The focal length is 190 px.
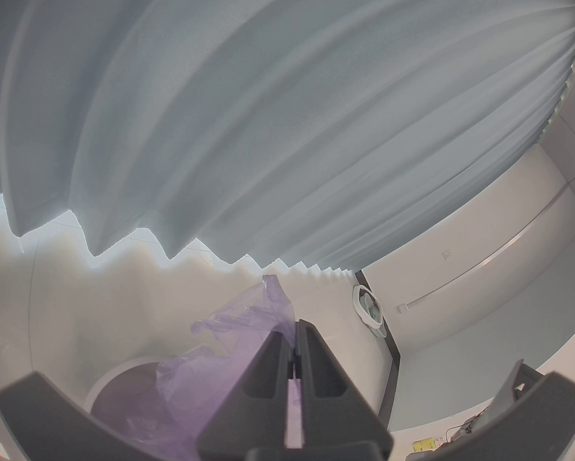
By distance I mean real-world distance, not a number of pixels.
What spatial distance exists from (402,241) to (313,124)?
158.4cm

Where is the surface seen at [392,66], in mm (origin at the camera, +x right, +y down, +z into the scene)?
(167, -262, 212)

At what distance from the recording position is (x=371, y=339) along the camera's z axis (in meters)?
1.351

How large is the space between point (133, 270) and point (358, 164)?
0.650 metres

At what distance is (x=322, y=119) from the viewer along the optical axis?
27.1 cm

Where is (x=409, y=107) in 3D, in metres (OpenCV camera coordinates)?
(0.286, -0.288, 0.336)

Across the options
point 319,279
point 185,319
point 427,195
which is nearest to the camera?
point 185,319

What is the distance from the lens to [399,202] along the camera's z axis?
0.766 metres

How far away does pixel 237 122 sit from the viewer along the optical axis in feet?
0.958

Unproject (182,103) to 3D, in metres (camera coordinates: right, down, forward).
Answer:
(-0.135, -0.162, 0.191)

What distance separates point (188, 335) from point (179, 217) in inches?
13.10

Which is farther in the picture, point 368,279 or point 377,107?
point 368,279

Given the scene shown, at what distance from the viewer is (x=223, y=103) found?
26.1 cm

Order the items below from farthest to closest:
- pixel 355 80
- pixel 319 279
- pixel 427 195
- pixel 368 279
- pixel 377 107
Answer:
pixel 368 279 > pixel 319 279 > pixel 427 195 > pixel 377 107 > pixel 355 80

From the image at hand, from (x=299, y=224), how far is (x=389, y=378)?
1595mm

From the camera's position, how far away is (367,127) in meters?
0.374

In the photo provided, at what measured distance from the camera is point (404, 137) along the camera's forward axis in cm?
37.5

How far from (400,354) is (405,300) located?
1.851 feet

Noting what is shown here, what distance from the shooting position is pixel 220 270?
689mm

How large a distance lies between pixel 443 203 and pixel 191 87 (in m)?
1.467

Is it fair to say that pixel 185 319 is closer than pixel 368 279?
Yes

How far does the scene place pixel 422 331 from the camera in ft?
4.558

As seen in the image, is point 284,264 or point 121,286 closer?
point 121,286
